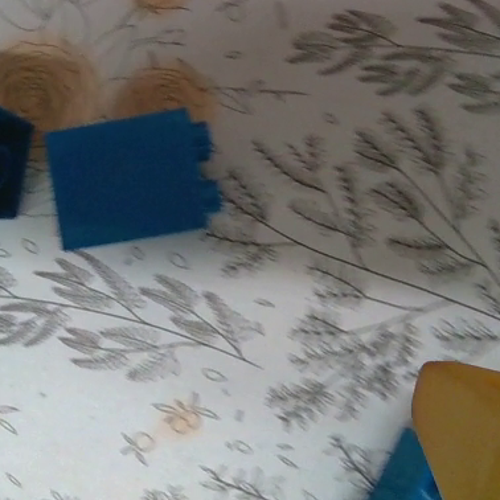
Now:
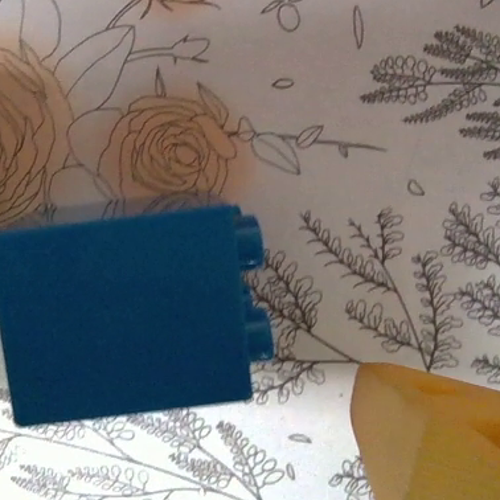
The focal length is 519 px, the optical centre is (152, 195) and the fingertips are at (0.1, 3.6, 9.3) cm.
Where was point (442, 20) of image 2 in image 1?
[338, 7]
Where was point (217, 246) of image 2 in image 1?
[179, 137]
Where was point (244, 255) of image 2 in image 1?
[197, 144]
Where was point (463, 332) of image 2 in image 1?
[376, 219]
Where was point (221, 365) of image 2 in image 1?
[184, 207]
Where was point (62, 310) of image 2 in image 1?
[89, 174]
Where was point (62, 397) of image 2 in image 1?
[91, 227]
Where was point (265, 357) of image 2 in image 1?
[214, 210]
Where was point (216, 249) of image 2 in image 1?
[178, 139]
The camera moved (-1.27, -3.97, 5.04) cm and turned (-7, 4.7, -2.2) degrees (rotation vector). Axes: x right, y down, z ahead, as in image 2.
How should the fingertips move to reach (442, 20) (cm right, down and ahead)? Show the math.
Same point in image 1: (338, 7)
Lens distortion: small
Without the rotation = (338, 7) rotated by (7, -4.7, 2.2) degrees = (308, -55)
Parallax in x = 308 - 442 = -134 px
Pixels from centre = 308 - 152 = 156 px
Depth = (focal length * move right - pixels from centre * move ahead) / parallax = (519 * (-1.27) - 156 * 5.04) / (-134) = (-659.13 - 786.24) / (-134) = -1445.37 / (-134) = 10.8 cm
Right of the camera ~ 6.2 cm
Down from the camera ~ -3.7 cm
From the fingertips = (right, down, depth) - fingertips = (6.2, -3.7, 10.8) - (0.1, 3.6, 9.3) = (6.1, -7.3, 1.5) cm
Between the fingers? no
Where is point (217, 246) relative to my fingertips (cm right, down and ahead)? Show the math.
Same point in image 1: (179, 137)
Lens distortion: small
Without the rotation = (179, 137) rotated by (7, -4.7, 2.2) degrees = (140, 72)
Parallax in y = 72 - 246 = -174 px
Pixels from centre = 72 - 195 = -123 px
Depth = (focal length * move down - pixels from centre * move ahead) / parallax = (519 * (-3.97) - (-123) * 5.04) / (-174) = (-2060.43 - (-619.92)) / (-174) = -1440.51 / (-174) = 8.3 cm
Right of the camera = (x - centre x) * depth / focal length = (217 - 152) * 8.3 / 519 = 1.0 cm
Down from the camera = (y - centre y) * depth / focal length = (246 - 195) * 8.3 / 519 = 0.8 cm
From the fingertips = (right, down, depth) - fingertips = (1.0, 0.8, 8.3) - (0.1, 3.6, 9.3) = (0.9, -2.8, -1.0) cm
Between the fingers? no
